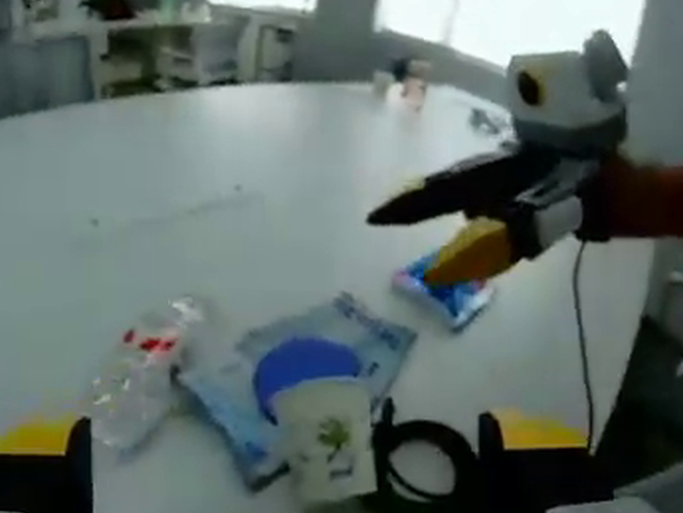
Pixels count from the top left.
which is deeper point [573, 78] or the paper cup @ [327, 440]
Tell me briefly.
I think the paper cup @ [327, 440].

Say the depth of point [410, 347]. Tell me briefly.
Depth: 16.4 inches.

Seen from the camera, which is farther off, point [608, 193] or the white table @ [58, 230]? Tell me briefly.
My answer is the white table @ [58, 230].

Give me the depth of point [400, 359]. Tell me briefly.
Close to 15.9 inches.

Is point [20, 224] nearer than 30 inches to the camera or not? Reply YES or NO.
YES

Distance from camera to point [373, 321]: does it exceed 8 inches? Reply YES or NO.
YES

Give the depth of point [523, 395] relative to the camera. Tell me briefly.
Approximately 16.1 inches.

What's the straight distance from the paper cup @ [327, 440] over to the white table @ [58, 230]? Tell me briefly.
Close to 17.1 inches.

